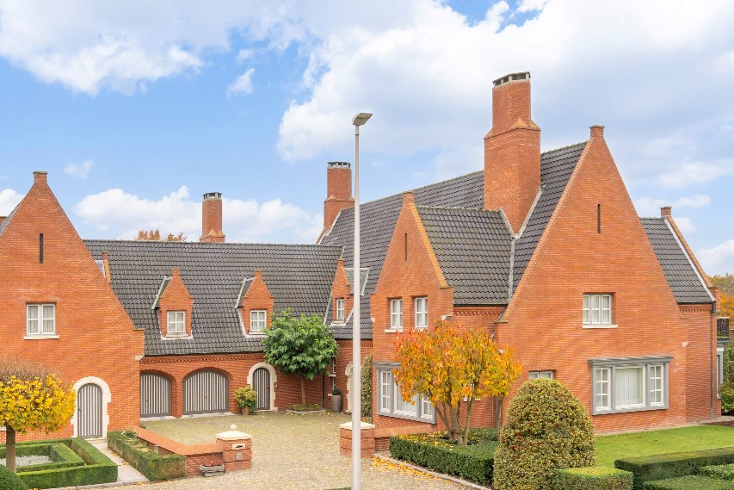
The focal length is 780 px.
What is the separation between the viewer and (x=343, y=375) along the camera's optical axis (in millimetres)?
37712

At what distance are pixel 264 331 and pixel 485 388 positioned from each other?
16.4 metres

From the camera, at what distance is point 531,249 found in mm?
30211

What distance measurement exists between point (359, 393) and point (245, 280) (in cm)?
2877

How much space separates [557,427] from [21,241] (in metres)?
20.7

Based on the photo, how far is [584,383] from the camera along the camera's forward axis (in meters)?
30.3

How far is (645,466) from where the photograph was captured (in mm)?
19629

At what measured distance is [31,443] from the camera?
998 inches

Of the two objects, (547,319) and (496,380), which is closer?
(496,380)

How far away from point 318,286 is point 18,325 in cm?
1652

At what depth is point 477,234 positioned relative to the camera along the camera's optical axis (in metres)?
31.0

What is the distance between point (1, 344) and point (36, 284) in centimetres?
260

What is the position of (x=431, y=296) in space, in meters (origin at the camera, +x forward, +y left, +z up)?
(28.82, -2.31, -1.93)

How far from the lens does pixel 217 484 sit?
21.6 m

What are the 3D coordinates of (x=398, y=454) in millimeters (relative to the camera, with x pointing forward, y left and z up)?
(25369, -1027, -6871)

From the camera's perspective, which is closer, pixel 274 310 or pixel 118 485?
pixel 118 485

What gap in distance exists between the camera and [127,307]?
35.9 meters

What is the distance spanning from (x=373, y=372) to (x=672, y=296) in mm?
12431

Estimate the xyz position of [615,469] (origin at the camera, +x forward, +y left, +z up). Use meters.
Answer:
(19.23, -6.01, -5.49)

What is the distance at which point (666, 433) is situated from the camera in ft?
100

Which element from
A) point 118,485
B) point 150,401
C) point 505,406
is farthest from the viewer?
point 150,401

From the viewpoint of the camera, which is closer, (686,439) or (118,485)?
(118,485)

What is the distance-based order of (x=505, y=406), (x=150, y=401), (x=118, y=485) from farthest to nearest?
(x=150, y=401) → (x=505, y=406) → (x=118, y=485)
